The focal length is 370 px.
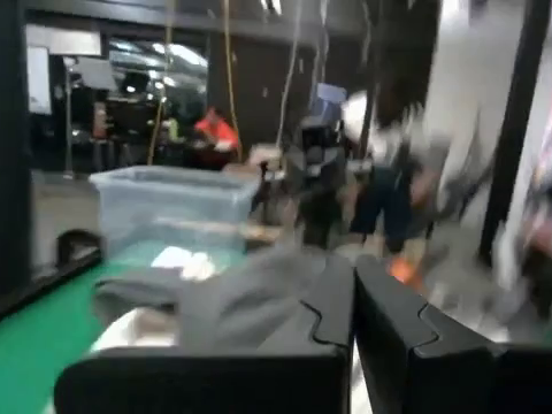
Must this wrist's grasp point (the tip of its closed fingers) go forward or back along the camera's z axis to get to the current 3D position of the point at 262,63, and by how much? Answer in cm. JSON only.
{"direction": "forward", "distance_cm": 382.9}

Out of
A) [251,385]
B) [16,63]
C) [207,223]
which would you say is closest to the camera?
[251,385]

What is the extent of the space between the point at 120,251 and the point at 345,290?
65.4 cm

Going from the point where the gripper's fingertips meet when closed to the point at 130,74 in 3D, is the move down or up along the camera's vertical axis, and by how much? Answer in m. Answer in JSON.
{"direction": "up", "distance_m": 1.373}

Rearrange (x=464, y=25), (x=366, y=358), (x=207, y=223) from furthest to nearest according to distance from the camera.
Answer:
(x=464, y=25)
(x=207, y=223)
(x=366, y=358)

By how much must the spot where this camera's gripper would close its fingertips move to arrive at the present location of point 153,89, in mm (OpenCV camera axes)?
(-1265, -1231, 3866)

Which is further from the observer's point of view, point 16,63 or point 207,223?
point 16,63

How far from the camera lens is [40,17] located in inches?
151.37

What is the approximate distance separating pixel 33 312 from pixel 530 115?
856 mm

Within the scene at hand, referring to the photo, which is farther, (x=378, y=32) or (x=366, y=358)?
(x=378, y=32)

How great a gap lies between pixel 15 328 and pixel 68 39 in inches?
165.71

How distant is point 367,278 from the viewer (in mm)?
85

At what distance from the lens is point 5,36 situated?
62.17 inches

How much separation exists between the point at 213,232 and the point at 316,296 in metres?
0.583

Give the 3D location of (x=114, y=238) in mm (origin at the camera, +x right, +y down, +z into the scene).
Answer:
(-273, 54, 665)

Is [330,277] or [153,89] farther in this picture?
[153,89]

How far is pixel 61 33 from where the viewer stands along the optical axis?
12.662 feet

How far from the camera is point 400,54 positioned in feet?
12.637

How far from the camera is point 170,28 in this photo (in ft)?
12.749

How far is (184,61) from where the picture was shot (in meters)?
3.936

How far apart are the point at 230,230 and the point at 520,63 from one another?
1.998ft

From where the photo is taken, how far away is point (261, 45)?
3.894 meters

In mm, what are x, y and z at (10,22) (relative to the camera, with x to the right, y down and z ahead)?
(-1032, -724, 1574)

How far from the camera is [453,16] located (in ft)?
12.013

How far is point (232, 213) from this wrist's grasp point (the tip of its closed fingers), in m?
0.543

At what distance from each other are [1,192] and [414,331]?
6.779 feet

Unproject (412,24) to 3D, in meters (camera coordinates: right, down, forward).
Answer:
(1.433, -1.917, 3.776)
